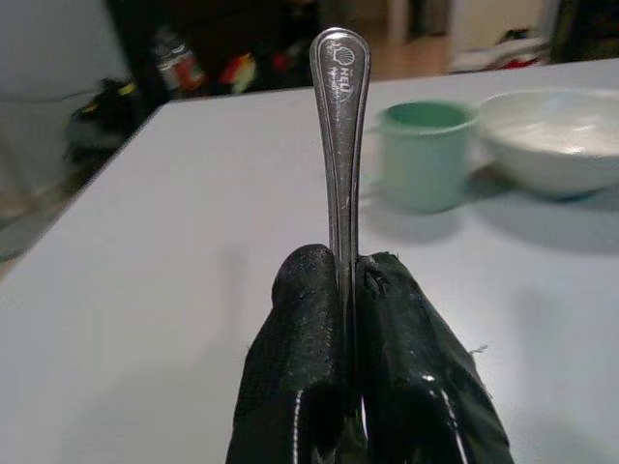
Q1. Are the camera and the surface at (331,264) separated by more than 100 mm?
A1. no

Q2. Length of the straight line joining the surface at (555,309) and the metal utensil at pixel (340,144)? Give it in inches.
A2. Best guess: 8.8 in.

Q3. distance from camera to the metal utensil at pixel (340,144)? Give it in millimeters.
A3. Looks like 103 mm.

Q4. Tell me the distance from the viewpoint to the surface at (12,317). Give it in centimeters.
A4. The surface at (12,317) sits about 29.8 cm away.

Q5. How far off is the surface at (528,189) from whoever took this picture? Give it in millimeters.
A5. 365 mm or so.

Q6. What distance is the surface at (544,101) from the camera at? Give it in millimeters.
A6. Roughly 401 mm from the viewpoint.

